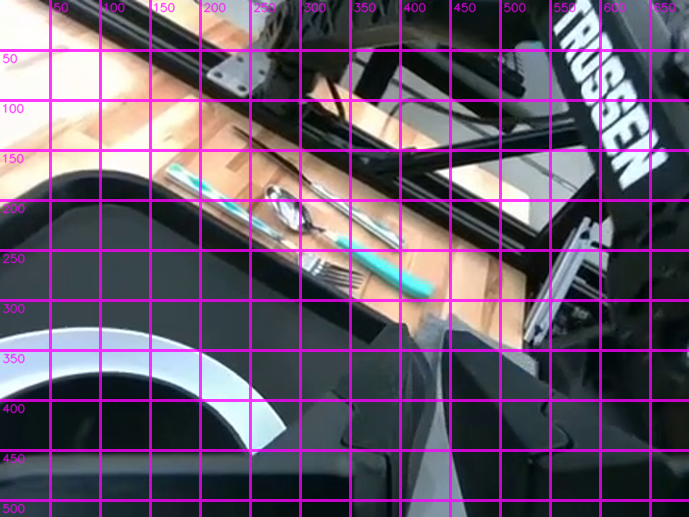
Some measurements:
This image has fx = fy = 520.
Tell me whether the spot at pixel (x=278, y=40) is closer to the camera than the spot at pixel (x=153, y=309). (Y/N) N.
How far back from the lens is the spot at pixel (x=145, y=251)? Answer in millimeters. 439 millimetres.
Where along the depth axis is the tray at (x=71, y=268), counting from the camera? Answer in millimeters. 403 millimetres.
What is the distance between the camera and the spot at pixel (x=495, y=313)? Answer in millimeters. 569 millimetres.
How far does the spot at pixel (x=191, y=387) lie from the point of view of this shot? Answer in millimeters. 366 millimetres.
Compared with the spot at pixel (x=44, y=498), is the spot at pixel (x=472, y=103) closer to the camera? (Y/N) N.
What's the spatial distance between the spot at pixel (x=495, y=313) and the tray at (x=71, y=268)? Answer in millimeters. 411 millimetres.
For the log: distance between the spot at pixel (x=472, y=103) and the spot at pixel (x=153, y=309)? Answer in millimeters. 652 millimetres.
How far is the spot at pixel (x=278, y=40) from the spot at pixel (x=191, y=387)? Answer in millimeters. 350 millimetres.
